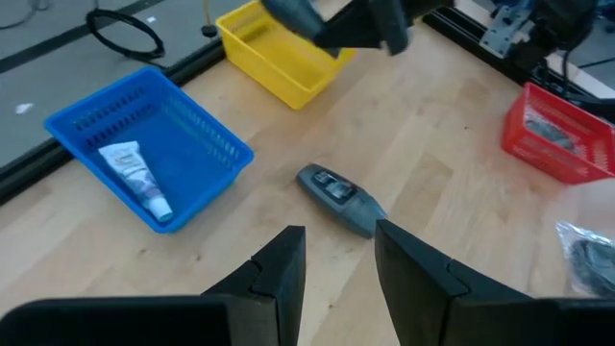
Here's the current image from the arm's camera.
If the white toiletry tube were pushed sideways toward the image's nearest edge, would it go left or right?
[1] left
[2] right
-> 1
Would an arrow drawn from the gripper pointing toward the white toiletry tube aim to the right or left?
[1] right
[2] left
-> 2
